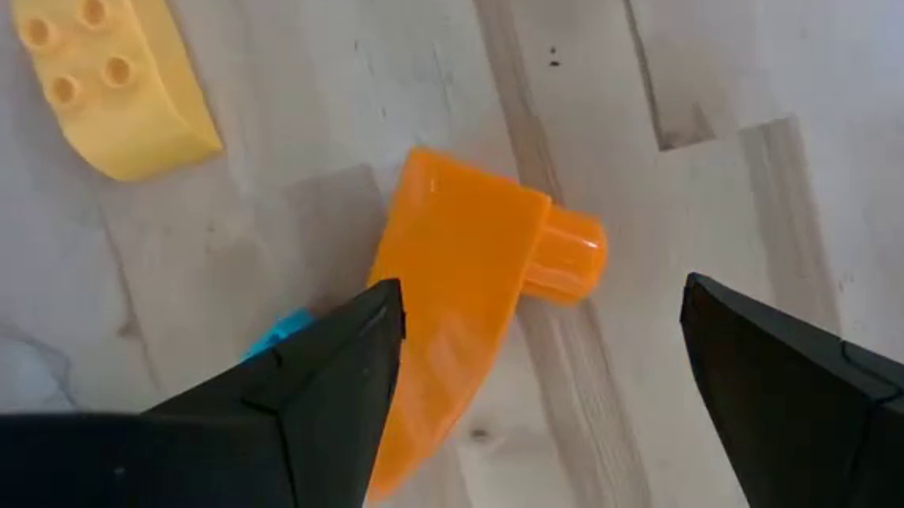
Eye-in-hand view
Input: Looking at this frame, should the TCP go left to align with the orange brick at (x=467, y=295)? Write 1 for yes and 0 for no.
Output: 1
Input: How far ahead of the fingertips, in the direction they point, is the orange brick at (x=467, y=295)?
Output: Approximately 2.1 centimeters
